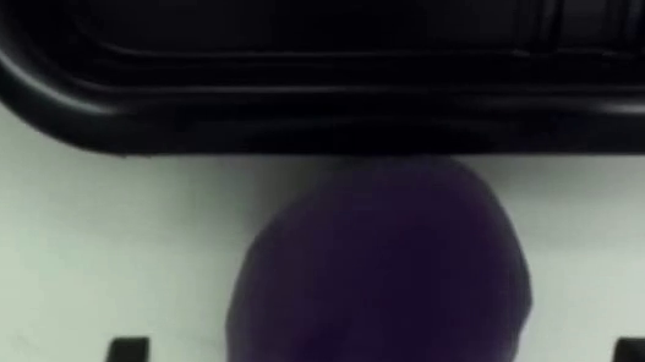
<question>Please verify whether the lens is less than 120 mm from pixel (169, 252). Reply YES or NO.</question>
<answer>NO</answer>
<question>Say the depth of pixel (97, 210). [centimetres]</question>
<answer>20.8 cm</answer>
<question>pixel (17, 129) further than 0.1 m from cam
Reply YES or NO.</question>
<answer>YES</answer>
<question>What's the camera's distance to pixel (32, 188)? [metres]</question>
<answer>0.206 m</answer>
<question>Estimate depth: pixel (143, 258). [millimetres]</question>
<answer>212 mm</answer>
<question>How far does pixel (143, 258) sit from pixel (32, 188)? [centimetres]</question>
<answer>3.1 cm</answer>
